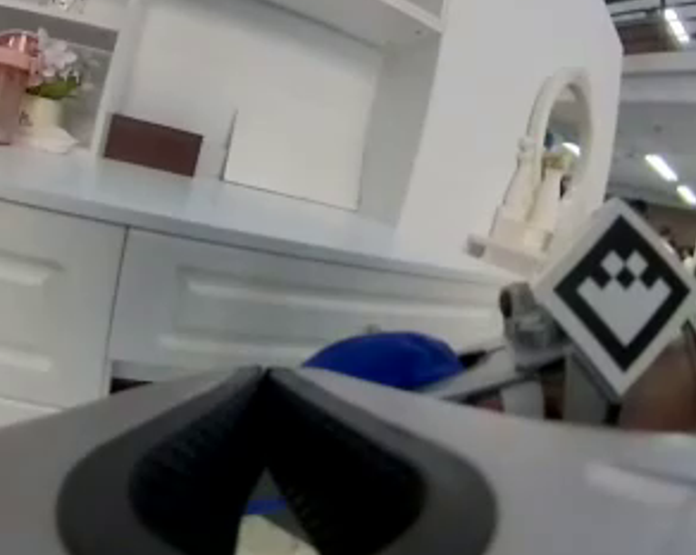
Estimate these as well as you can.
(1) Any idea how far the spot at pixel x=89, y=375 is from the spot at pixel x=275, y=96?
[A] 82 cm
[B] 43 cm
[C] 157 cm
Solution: A
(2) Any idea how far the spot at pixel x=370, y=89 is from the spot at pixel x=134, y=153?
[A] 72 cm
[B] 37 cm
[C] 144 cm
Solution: A
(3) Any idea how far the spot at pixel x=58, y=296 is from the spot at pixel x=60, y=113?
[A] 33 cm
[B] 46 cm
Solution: B
